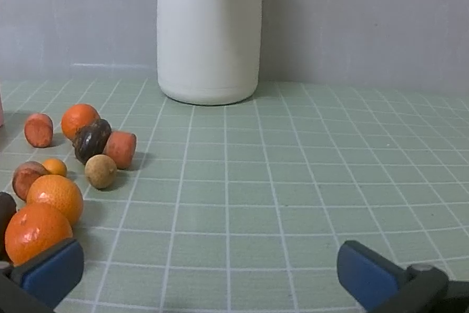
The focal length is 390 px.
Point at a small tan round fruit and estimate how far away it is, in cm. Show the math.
Pixel: (100, 169)
Edges: (89, 159), (112, 182)
Span in pixels = √((112 - 89)² + (182 - 159)²) = 33 px
Real span ≈ 2.5 cm
Depth = focal length · real span / span in pixels = 390 · 2.5 / 33 = 29.5 cm
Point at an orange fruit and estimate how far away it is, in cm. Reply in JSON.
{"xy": [36, 226], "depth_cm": 20.1}
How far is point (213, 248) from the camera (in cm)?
24.4
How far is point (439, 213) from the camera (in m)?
0.273
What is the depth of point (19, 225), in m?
0.201
